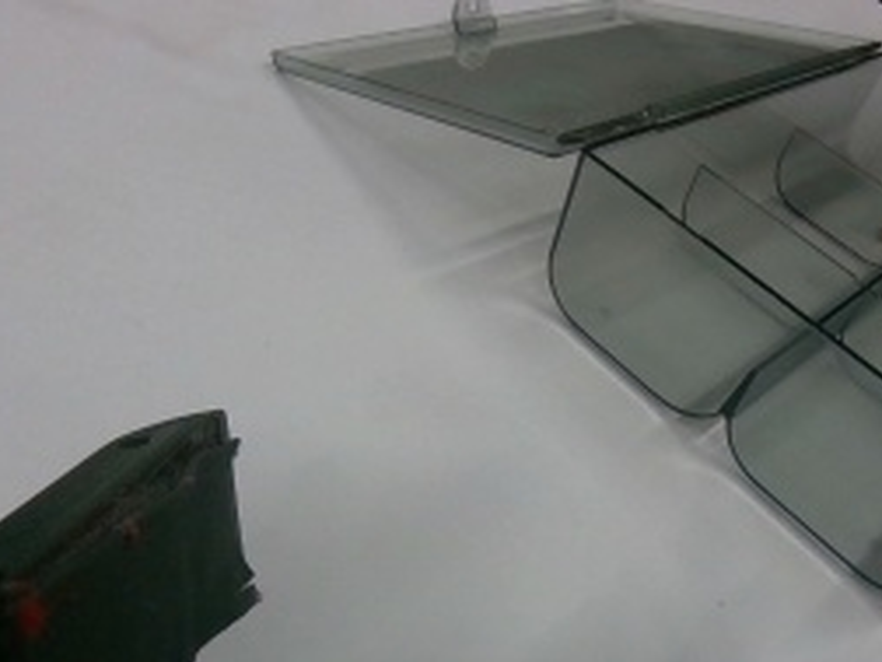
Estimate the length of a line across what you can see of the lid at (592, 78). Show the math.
Real span ≈ 15.9 cm
Endpoints: (284, 72), (788, 82)
Apparent span = √((788 − 284)² + (82 − 72)²) = 504 px
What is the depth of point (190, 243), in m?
0.185
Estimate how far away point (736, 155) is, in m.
0.238
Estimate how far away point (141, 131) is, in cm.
20.8
